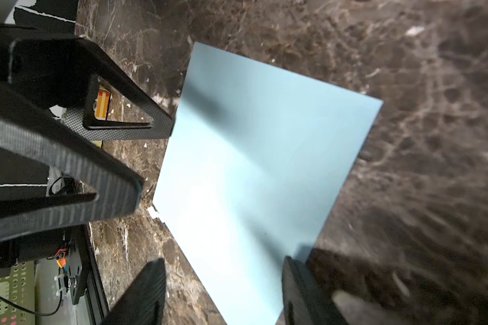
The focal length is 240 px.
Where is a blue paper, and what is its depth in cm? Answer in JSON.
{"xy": [271, 130], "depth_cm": 11.2}
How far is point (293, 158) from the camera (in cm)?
10.3
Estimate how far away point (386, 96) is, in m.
0.08
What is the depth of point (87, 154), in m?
0.08
